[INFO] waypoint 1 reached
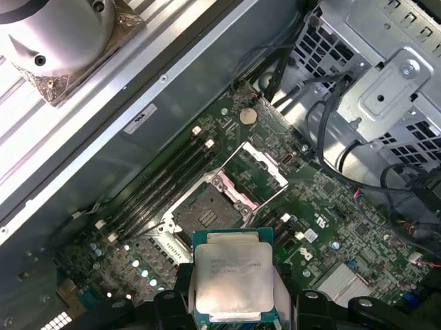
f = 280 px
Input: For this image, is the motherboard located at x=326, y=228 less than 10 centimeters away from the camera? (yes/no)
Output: no
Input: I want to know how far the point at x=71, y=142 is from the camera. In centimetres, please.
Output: 17.5 centimeters
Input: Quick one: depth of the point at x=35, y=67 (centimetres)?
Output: 32.3 centimeters
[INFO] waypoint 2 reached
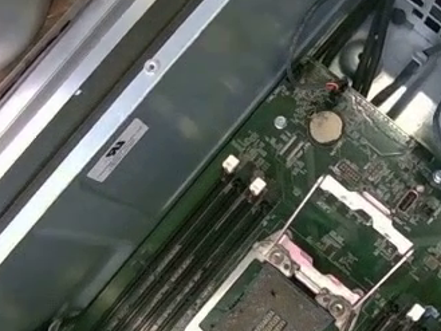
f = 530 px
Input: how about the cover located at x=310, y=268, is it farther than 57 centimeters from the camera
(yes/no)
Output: no
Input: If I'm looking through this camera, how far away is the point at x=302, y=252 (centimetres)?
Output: 29.9 centimeters
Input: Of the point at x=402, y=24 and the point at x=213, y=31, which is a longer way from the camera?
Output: the point at x=402, y=24
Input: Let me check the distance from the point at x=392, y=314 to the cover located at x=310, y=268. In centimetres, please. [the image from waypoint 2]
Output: 5.5 centimeters
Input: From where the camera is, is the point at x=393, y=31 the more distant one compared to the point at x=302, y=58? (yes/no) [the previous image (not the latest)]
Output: no
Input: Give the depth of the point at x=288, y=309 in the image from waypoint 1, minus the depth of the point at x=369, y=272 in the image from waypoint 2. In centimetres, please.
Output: -18.4 centimeters
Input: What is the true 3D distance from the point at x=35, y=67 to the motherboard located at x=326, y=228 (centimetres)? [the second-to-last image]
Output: 38.2 centimeters
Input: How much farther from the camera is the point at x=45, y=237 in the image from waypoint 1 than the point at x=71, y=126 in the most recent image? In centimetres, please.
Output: 6.9 centimeters
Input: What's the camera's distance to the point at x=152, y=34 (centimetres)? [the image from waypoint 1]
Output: 35.7 centimeters
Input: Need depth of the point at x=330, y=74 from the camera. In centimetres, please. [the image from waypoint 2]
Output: 32.8 centimeters
